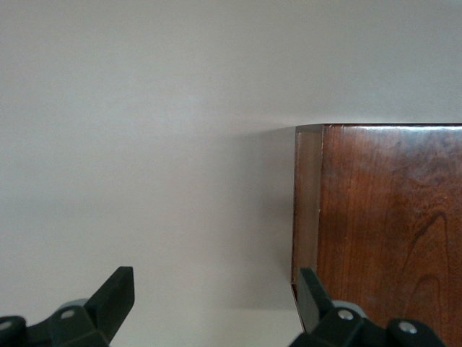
> The distance from the gripper fingertips to the box located at column 390, row 217 is what? In centimetres, please.
30.0cm
